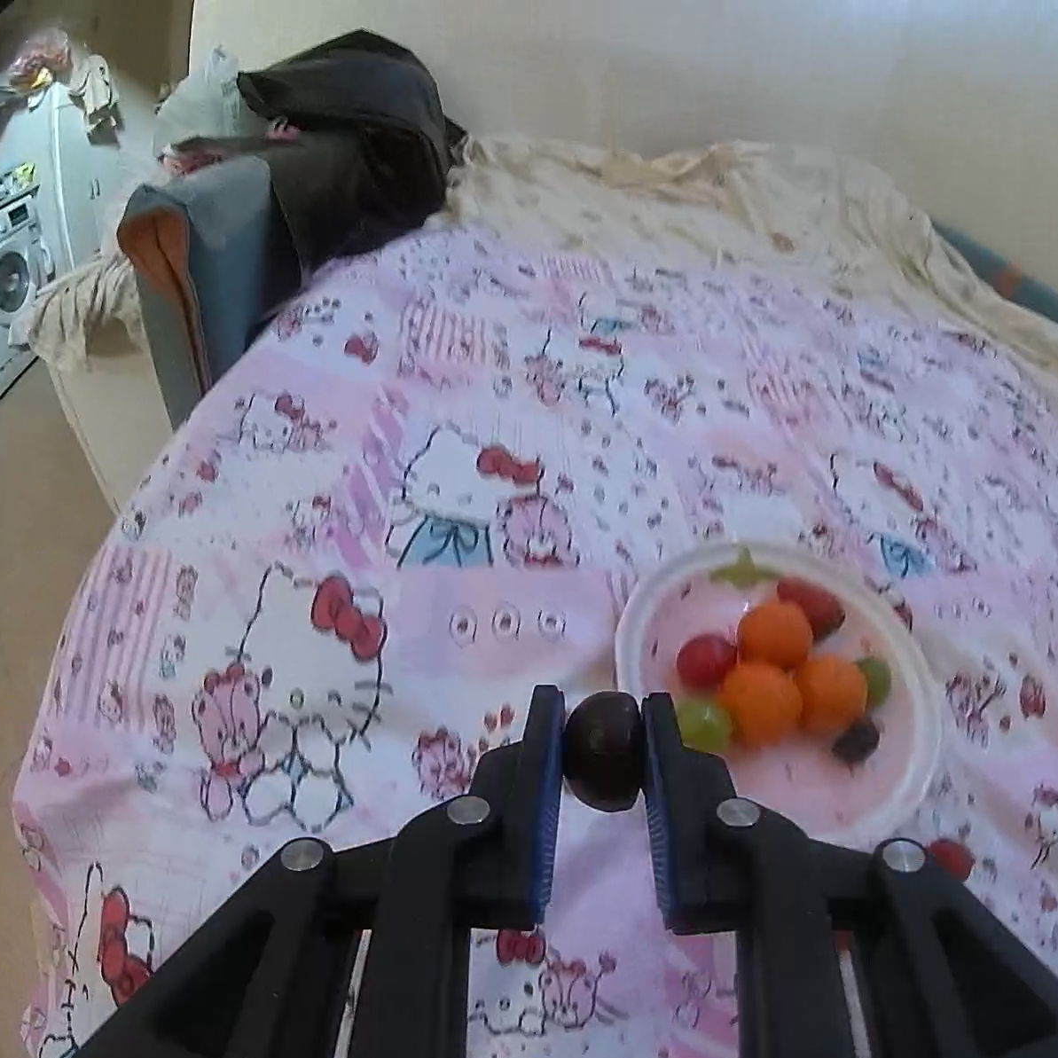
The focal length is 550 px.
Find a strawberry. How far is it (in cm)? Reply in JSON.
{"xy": [814, 604], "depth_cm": 30.7}
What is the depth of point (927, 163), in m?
1.009
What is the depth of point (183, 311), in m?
0.295
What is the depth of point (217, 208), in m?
0.280
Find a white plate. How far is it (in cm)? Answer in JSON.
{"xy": [907, 764], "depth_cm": 25.5}
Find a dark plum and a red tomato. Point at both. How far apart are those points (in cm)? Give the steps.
Dark plum: at (603, 752), depth: about 10.5 cm
Red tomato: at (705, 662), depth: about 27.1 cm
Difference in the image plane: about 5.4 cm
Depth difference = 27.1 - 10.5 = 16.6 cm
Distance = sqrt(difference in the image plane^2 + depth difference^2) = sqrt(5.4^2 + 16.6^2) = 17.5 cm
